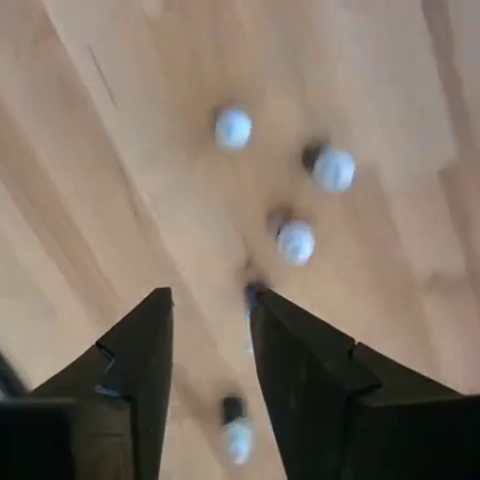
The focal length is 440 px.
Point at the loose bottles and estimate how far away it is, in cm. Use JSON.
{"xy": [295, 240], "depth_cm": 22.8}
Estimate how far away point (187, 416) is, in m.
0.320
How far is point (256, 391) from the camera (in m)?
0.311
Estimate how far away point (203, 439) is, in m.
0.327
